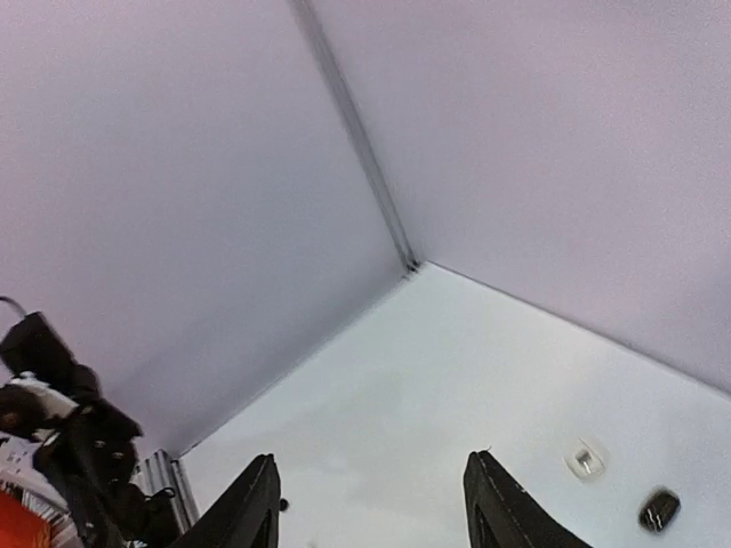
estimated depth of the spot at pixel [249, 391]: 0.806 meters
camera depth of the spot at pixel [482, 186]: 0.594 meters
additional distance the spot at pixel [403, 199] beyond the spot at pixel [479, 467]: 0.720 meters
